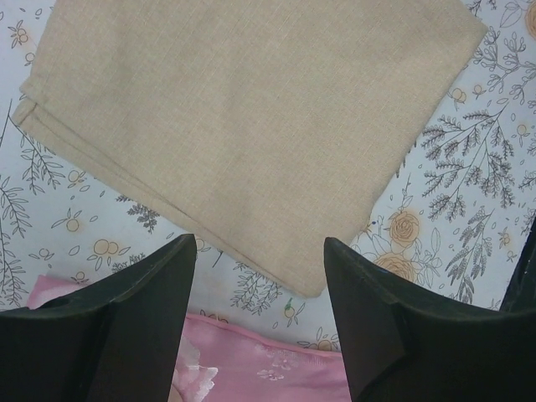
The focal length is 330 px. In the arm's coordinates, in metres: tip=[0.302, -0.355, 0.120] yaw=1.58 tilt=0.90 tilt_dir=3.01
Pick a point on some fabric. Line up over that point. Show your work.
Fabric: at (260, 121)
Going straight down, the gripper lands at: (237, 230)
Error right in the picture: about 0.016 m
Error up in the picture: about 0.080 m
Picture right, in the arm's axes = (cos(yaw), sin(yaw)) = (cos(1.58), sin(1.58)) = (-0.009, 1.000)
Picture up, in the arm's axes = (-sin(yaw), cos(yaw)) = (-1.000, -0.009)
Move = error right * picture right + error up * picture up = 0.016 * (-0.009, 1.000) + 0.080 * (-1.000, -0.009) = (-0.080, 0.015) m
Goal = tip + move = (0.302, -0.355) + (-0.080, 0.015) = (0.222, -0.340) m
Distance to move = sqrt((-0.080)^2 + 0.015^2) = 0.081 m
Lined up before the move (within 0.02 m)? 0.081 >= 0.02, so no
